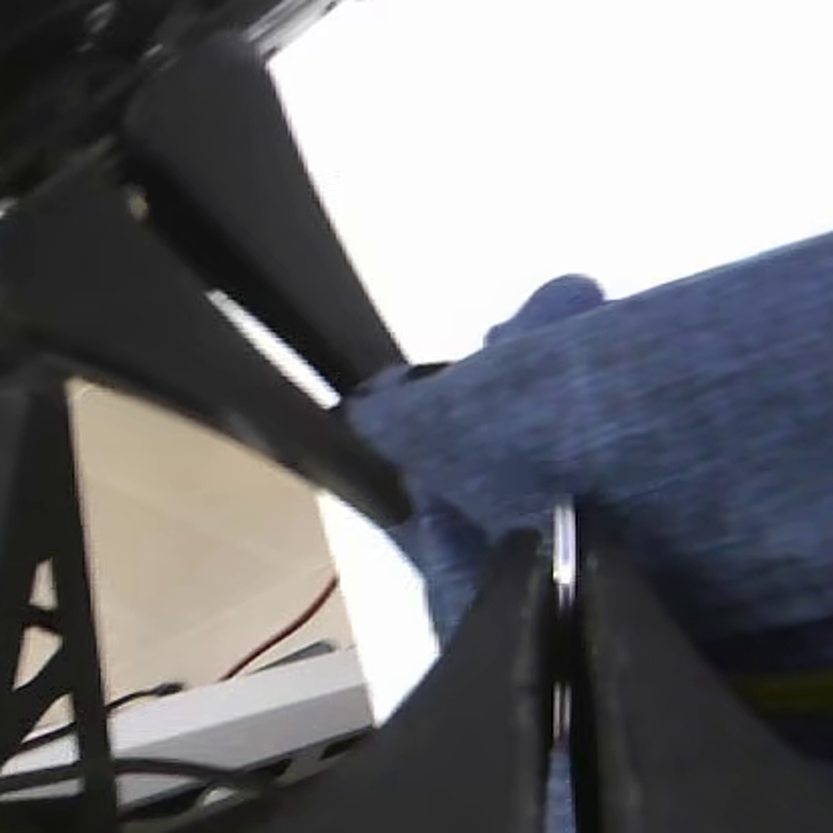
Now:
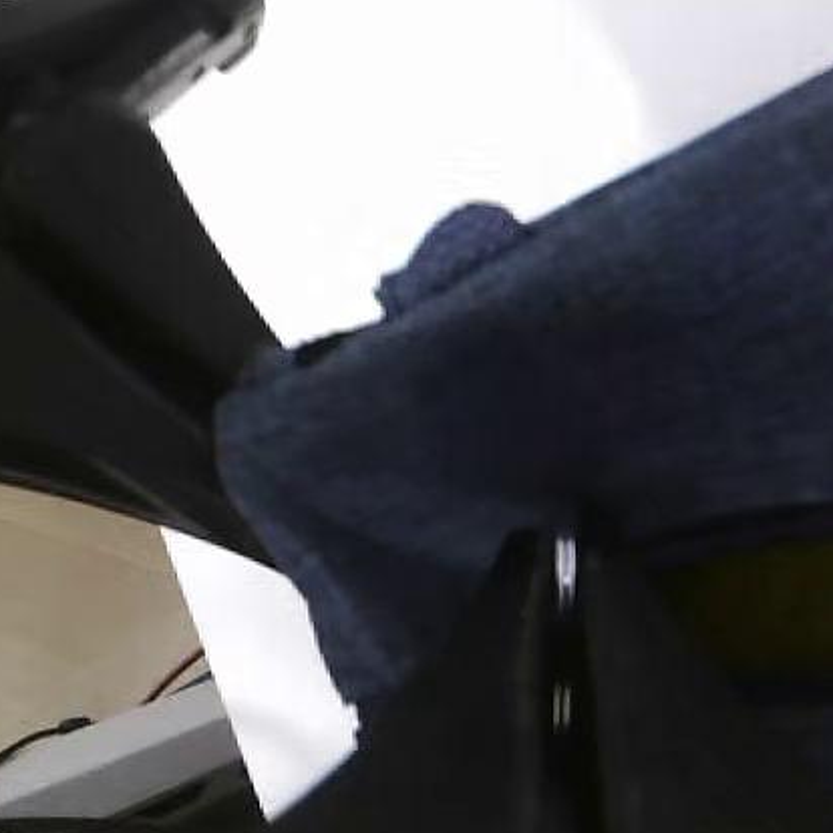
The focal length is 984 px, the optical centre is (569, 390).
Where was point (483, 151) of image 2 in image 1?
[644, 177]
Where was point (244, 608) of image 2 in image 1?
[386, 582]
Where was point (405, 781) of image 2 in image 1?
on the gripper
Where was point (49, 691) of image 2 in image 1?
[137, 656]
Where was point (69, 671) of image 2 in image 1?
[158, 638]
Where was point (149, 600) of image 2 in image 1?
[240, 579]
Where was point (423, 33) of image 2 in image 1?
[594, 62]
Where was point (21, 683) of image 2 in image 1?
[112, 645]
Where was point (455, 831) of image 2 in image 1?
on the gripper
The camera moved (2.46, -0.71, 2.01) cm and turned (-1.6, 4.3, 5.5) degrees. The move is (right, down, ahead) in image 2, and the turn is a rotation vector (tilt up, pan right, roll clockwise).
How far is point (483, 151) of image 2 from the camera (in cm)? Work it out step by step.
In image 1: (644, 177)
Lens distortion: small
Without the rotation = (644, 177) rotated by (1.6, -4.3, -5.5) degrees = (548, 146)
Shift in x = 548 - 483 = 65 px
Pixels from centre = 548 - 569 = -21 px
Depth = (focal length · move right - pixels from centre · move ahead) / shift = (984 · 2.46 - (-21) · 2.01) / 65 = (2420.64 - (-42.21)) / 65 = 2462.85 / 65 = 37.9 cm
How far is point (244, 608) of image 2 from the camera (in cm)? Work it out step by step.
In image 1: (386, 582)
Lens distortion: small
Without the rotation = (386, 582) rotated by (1.6, -4.3, -5.5) degrees = (328, 577)
Shift in x = 328 - 244 = 84 px
Pixels from centre = 328 - 569 = -241 px
Depth = (focal length · move right - pixels from centre · move ahead) / shift = (984 · 2.46 - (-241) · 2.01) / 84 = (2420.64 - (-484.41)) / 84 = 2905.05 / 84 = 34.6 cm
